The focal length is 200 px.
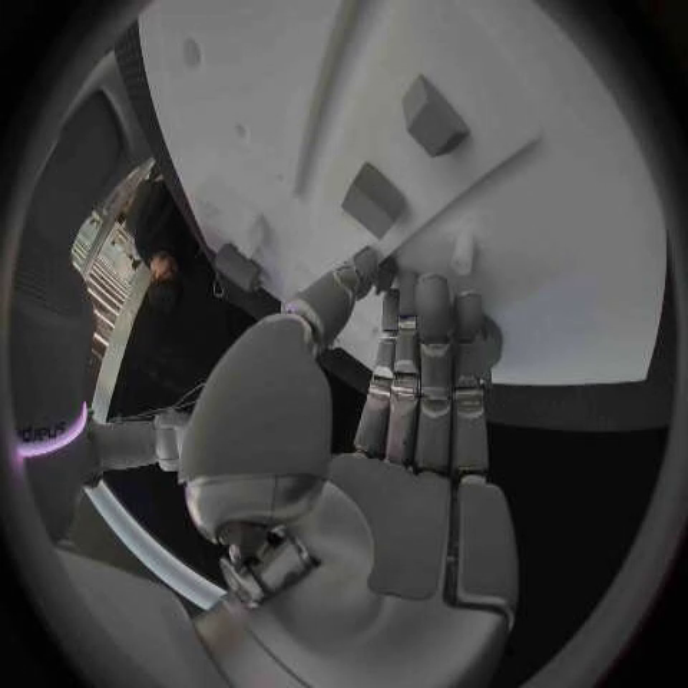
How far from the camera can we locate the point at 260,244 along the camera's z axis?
0.183 m

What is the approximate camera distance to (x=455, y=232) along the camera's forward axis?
3.17 inches

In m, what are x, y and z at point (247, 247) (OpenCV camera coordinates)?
(-0.089, -0.070, 0.152)

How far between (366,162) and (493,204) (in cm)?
5.6

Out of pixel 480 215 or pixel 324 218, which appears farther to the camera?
pixel 324 218

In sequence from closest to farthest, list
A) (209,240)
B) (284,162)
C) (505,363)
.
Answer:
(284,162) < (505,363) < (209,240)

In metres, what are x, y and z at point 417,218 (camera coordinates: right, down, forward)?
(0.033, -0.046, 0.078)

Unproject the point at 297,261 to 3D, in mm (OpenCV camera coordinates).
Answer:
(-48, -64, 177)

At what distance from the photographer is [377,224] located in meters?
0.071

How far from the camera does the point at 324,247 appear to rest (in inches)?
5.39

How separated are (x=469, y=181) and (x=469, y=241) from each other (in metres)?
0.027

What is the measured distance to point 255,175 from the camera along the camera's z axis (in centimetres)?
10.4

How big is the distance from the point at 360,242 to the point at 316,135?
56 mm

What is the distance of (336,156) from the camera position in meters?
0.072

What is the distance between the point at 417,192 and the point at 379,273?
5.1 cm

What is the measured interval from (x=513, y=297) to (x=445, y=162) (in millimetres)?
75

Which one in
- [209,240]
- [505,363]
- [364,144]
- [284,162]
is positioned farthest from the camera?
[209,240]

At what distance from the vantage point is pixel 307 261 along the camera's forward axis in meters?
0.166

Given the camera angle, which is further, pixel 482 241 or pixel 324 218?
pixel 324 218

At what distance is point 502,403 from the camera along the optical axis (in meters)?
0.196

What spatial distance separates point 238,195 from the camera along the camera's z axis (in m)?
0.129
